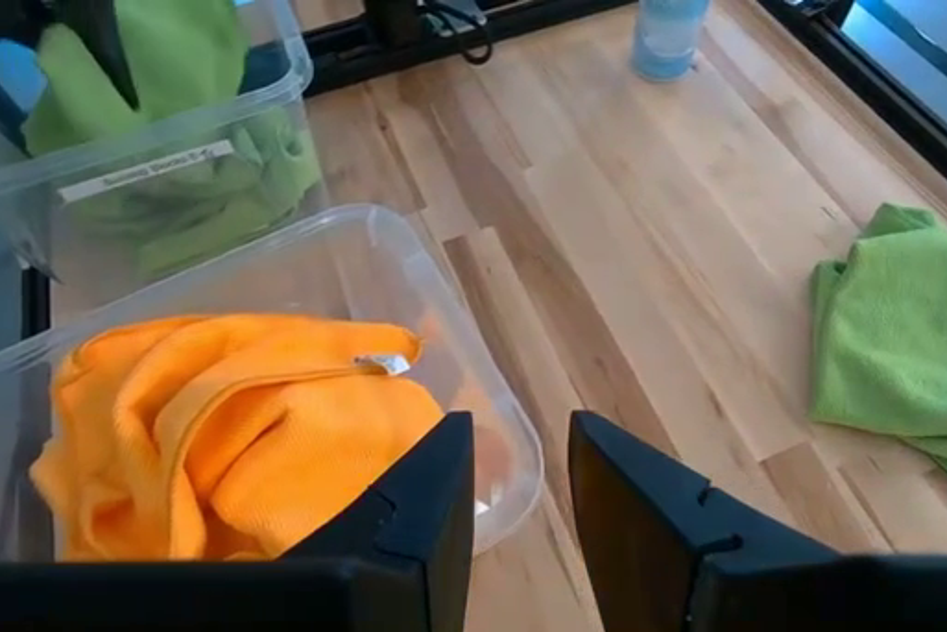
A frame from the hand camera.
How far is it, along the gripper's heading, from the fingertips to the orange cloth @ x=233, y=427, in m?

approximately 0.14m

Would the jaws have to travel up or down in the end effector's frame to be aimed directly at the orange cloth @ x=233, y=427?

down

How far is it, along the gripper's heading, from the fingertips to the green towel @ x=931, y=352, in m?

approximately 0.27m

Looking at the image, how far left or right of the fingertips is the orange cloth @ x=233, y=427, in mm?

118mm left

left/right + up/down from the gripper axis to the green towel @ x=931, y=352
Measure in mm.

290mm right, 93mm down

